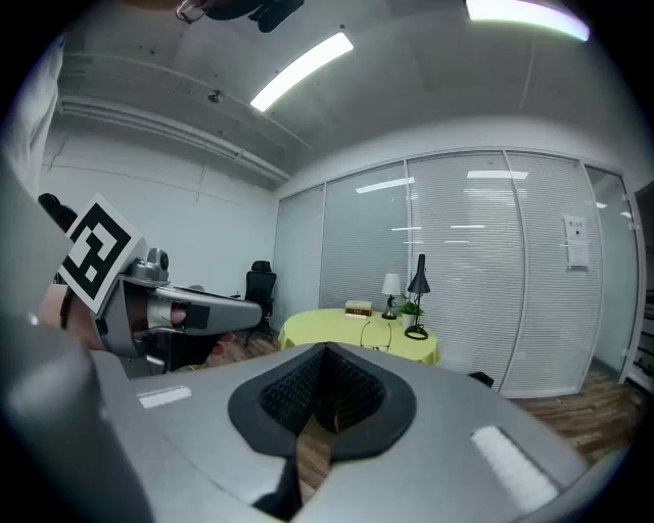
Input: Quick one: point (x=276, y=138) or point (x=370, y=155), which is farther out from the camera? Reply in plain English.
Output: Point (x=276, y=138) is further.
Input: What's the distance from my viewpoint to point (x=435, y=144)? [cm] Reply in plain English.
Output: 126 centimetres, roughly.
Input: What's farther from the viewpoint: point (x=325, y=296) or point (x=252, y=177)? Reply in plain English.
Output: Point (x=252, y=177) is the farther one.
